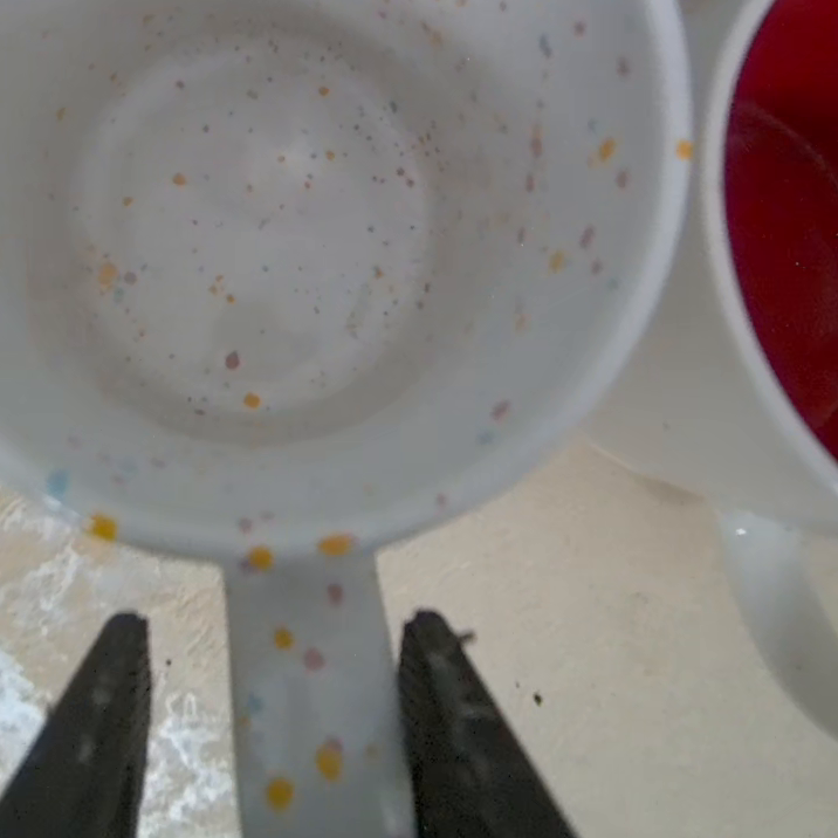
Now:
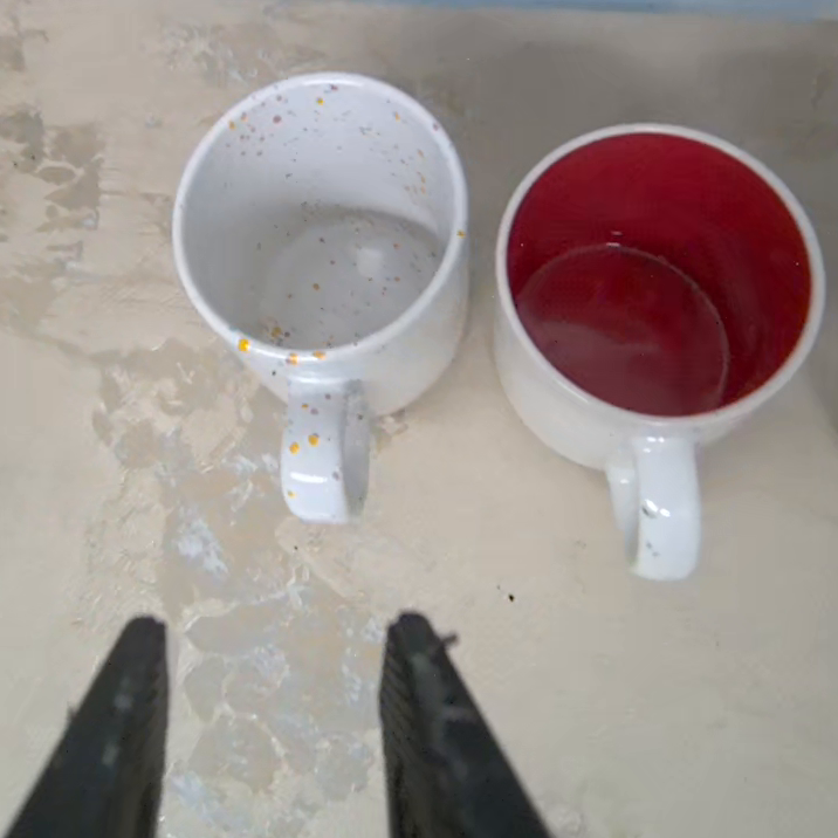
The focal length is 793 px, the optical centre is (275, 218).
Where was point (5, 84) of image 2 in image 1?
out of view
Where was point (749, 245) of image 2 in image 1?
out of view
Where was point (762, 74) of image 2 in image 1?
out of view
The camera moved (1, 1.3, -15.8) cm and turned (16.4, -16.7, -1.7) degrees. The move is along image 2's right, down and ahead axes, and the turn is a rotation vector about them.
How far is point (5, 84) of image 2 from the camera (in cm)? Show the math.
In image 1: out of view, so can't triangulate
Depth ~ 41.6 cm
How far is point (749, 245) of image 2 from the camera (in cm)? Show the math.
In image 1: out of view, so can't triangulate
Depth ~ 24.1 cm
